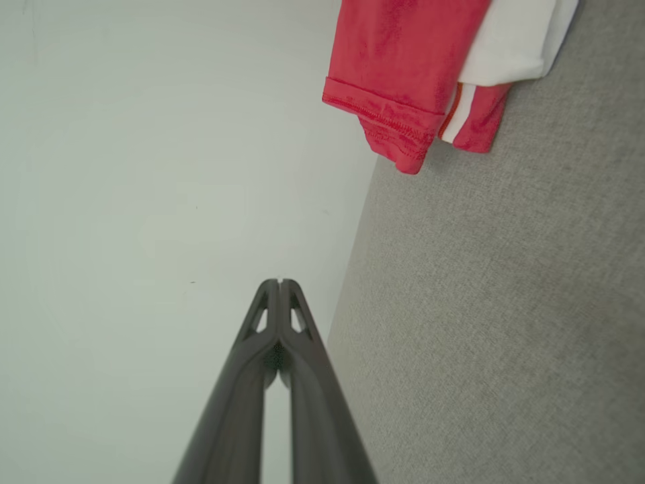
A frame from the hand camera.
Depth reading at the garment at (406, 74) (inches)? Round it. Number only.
8
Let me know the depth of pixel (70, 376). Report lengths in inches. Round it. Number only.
19
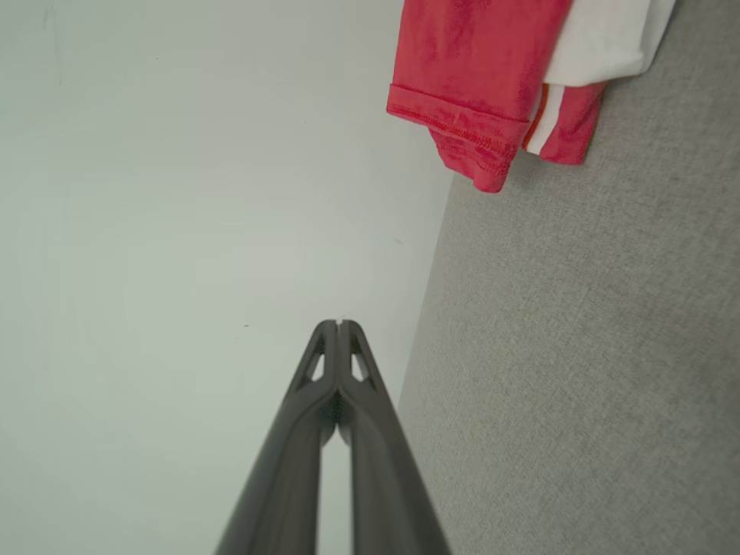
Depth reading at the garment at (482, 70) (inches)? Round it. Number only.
7
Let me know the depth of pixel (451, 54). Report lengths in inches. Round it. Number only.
8
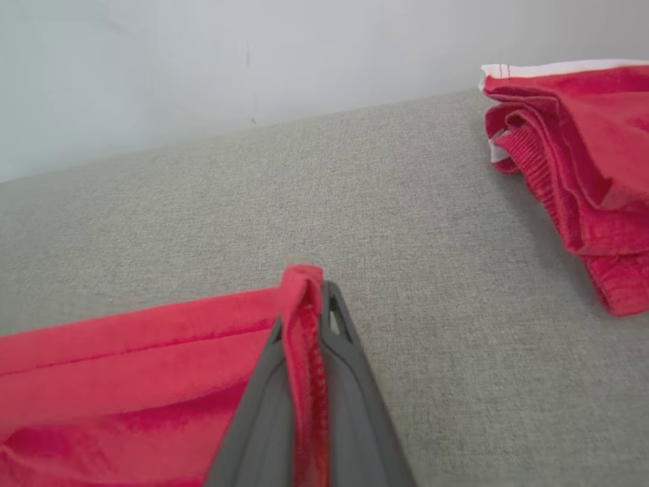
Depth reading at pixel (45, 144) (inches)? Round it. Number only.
22
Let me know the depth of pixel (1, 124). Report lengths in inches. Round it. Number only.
21
